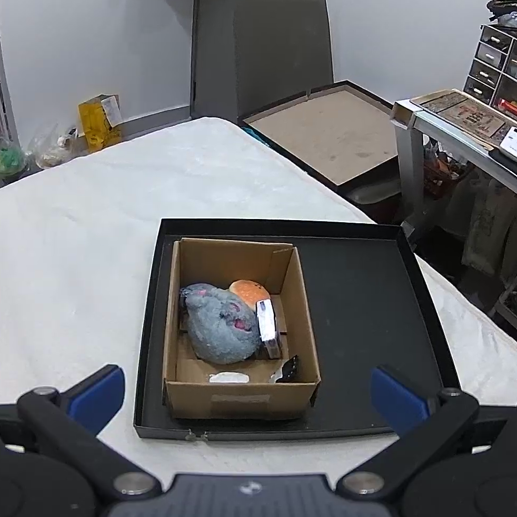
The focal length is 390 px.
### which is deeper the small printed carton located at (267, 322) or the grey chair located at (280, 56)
The grey chair

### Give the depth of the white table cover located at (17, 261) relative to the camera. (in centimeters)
~55.4 centimeters

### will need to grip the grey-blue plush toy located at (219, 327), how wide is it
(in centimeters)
~8.5 centimeters

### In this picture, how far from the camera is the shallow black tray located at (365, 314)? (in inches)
~21.0 inches

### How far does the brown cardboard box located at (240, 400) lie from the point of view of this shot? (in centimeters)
~36.2 centimeters

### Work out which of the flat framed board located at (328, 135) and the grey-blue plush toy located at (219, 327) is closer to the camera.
The grey-blue plush toy

